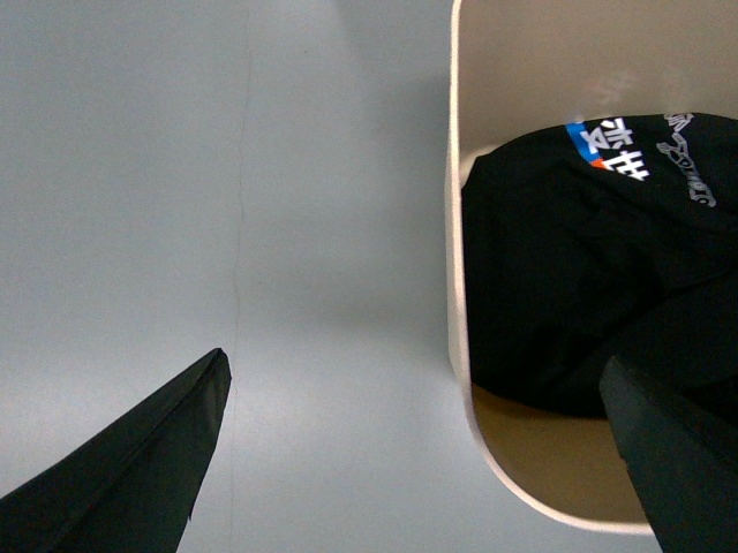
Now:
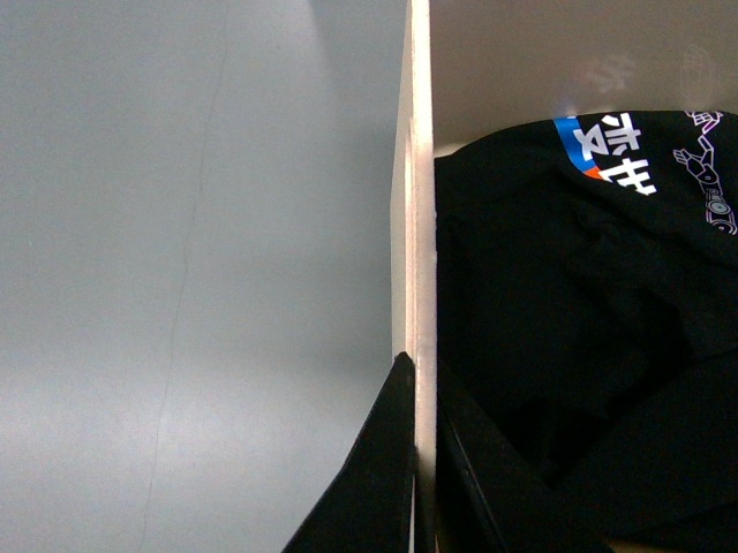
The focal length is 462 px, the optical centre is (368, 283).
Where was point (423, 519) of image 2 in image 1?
on the gripper
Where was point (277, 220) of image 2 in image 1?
[341, 247]
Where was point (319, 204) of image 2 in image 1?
[385, 227]
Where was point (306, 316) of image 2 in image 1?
[381, 350]
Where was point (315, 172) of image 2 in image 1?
[376, 191]
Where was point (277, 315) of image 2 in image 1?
[351, 350]
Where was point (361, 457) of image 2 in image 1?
on the gripper
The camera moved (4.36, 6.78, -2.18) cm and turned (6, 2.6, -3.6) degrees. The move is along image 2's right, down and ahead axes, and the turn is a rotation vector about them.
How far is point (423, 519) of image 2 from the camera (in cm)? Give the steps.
Same point in image 1: it moves with the camera, so can't triangulate
Depth ≈ 7.6 cm
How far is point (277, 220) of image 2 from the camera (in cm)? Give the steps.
Same point in image 1: (341, 247)
Lens distortion: small
With the camera's turn undone = (341, 247) rotated by (-6, -2.6, 3.6) degrees = (321, 293)
Parallax in y = 293 - 220 = 73 px
Pixels from centre = 293 - 283 = 10 px
Depth = (focal length · move down - pixels from centre · move ahead) / parallax = (462 · 6.78 - 10 · (-2.18)) / 73 = (3132.36 - (-21.8)) / 73 = 3154.16 / 73 = 43.2 cm
